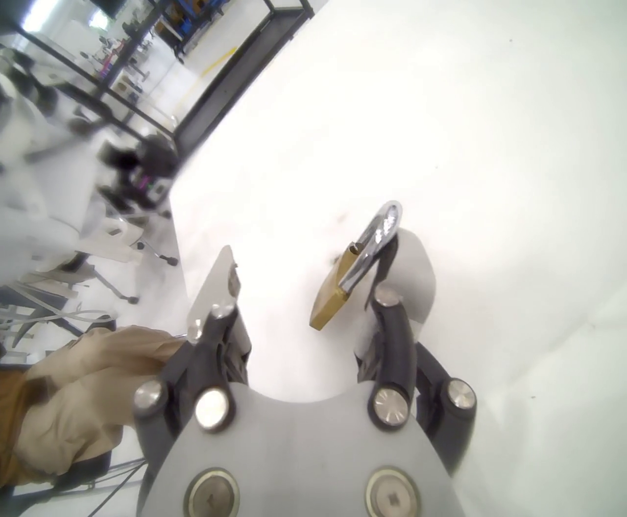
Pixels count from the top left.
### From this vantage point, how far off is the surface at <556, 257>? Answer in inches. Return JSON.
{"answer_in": 4.2}

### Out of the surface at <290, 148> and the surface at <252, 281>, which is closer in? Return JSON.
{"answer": "surface at <252, 281>"}

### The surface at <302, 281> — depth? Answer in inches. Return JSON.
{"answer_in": 7.3}

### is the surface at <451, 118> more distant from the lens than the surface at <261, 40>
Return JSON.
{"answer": false}

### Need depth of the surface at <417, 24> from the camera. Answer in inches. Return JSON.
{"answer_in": 8.3}

